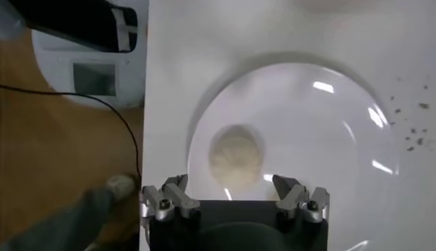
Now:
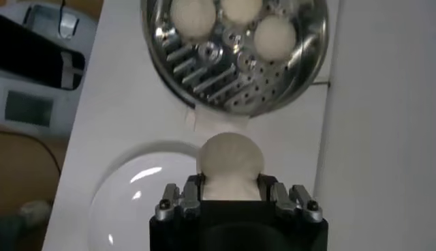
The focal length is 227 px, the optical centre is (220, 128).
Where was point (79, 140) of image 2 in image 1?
[157, 70]
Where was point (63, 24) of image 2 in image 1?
out of view
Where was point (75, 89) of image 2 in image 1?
[133, 49]
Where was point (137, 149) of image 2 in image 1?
[235, 71]
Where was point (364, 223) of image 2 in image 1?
out of view
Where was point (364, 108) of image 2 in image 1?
out of view
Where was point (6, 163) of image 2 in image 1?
[86, 141]
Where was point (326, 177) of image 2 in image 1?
out of view
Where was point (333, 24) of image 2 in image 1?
out of view
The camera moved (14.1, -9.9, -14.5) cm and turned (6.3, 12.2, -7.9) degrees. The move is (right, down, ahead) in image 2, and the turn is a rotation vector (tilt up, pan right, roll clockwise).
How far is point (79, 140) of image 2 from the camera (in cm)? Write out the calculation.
In image 1: (157, 70)
Lens distortion: small
With the camera's turn undone = (157, 70) rotated by (-6.3, -12.2, 7.9) degrees = (111, 80)
Shift in y = 80 − 140 = -60 px
Pixels from centre = 80 − 128 = -48 px
Depth = (focal length × move down − pixels from centre × move ahead) / shift = (227 × (-9.9) − (-48) × (-14.5)) / (-60) = (-2247.3 − 696) / (-60) = -2943.3 / (-60) = 49.1 cm
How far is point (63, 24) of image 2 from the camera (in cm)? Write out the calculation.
In image 1: out of view, so can't triangulate
Depth ≈ 97.3 cm
